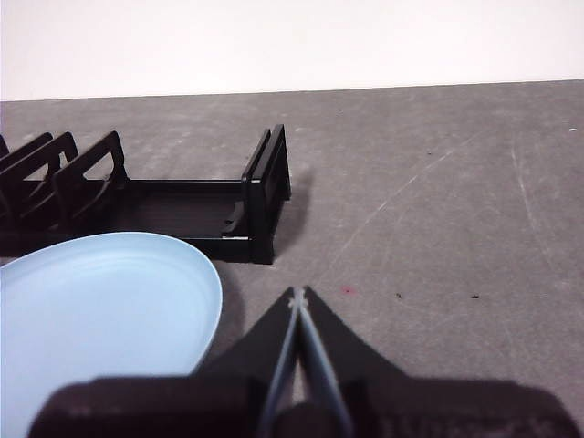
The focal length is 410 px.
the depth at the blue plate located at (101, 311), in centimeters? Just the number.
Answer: 31.0
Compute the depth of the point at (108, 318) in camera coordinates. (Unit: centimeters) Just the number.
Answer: 30.3
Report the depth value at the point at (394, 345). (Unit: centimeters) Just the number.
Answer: 26.5
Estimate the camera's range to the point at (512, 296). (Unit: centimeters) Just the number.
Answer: 29.3
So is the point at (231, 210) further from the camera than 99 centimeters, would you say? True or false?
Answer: False.
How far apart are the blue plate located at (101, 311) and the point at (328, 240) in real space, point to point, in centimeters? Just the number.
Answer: 18.9
